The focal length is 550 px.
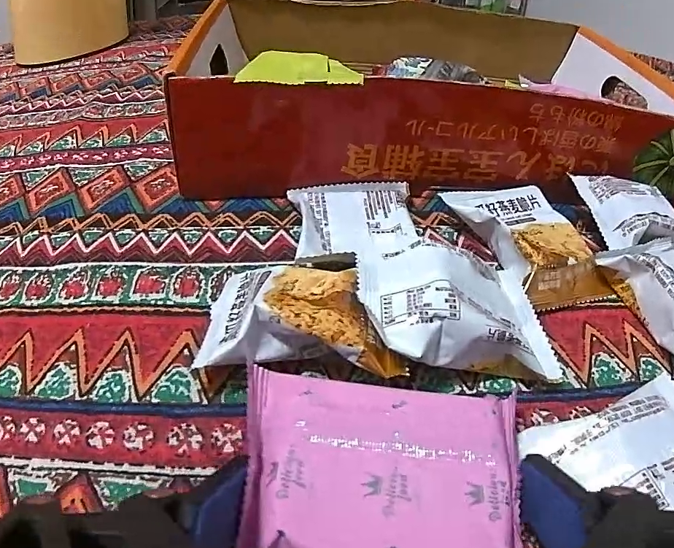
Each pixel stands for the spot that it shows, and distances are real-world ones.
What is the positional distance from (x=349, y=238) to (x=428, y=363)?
75 mm

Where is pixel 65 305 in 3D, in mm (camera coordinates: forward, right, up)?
(219, -120, -11)

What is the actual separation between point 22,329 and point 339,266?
0.139 metres

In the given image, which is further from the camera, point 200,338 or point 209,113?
point 209,113

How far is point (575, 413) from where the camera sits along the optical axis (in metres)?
0.185

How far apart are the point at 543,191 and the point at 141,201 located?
0.226 m

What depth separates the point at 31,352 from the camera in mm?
196

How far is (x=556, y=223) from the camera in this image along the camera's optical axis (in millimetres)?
262

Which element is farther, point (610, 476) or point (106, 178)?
point (106, 178)

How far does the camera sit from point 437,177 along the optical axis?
28.8 cm

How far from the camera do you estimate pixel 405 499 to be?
0.134m

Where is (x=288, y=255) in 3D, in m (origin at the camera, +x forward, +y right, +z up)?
(0.250, -0.022, 0.009)

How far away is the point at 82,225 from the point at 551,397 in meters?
0.239

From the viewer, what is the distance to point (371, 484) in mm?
137

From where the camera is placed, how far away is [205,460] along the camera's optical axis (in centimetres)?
16.5

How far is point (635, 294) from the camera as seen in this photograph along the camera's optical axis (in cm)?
23.0

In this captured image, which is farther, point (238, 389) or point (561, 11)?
point (561, 11)

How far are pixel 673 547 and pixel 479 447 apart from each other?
0.072 meters

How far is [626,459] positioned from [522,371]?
53mm

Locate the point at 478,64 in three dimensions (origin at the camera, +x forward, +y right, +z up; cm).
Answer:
(46.8, 12.6, 19.7)

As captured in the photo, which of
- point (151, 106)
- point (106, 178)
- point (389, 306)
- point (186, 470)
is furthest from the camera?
point (151, 106)

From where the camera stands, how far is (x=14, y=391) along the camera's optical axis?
18.1 cm

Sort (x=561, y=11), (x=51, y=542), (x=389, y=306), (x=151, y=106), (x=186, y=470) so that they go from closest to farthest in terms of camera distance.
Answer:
1. (x=51, y=542)
2. (x=186, y=470)
3. (x=389, y=306)
4. (x=151, y=106)
5. (x=561, y=11)
